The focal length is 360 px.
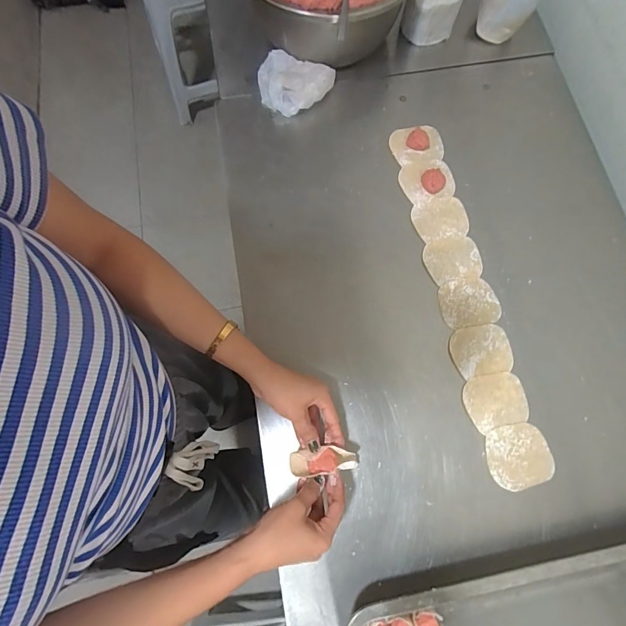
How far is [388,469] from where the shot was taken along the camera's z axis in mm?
469

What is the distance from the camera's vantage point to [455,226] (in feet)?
1.822

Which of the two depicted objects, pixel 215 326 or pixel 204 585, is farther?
pixel 215 326

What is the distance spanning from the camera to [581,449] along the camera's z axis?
48.2 centimetres

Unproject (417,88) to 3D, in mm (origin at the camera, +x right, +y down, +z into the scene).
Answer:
(179, -385, 619)

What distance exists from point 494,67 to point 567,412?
22.83 inches

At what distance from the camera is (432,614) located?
1.300 feet

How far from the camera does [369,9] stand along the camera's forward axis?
515 mm

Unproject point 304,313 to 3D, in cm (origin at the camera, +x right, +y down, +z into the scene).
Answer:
(-1.2, 0.0, 52.0)

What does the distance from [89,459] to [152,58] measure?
1.949 m

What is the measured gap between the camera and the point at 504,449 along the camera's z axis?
47.4 cm

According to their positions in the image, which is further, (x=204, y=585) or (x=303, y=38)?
(x=303, y=38)

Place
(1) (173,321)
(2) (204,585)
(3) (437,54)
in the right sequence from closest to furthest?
(2) (204,585) < (1) (173,321) < (3) (437,54)

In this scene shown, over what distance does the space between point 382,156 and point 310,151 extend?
119 millimetres

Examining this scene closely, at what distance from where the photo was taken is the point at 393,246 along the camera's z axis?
0.543 meters

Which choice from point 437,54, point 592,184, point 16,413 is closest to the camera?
point 16,413

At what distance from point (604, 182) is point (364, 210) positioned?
370mm

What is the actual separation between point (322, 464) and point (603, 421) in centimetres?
38.8

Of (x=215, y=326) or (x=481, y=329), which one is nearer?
(x=215, y=326)

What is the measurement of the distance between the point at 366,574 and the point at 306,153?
601 millimetres

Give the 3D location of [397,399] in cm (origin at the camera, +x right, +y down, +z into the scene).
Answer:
(11.5, 11.8, 49.3)

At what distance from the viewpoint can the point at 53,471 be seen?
0.633 feet

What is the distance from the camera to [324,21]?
1.687 ft
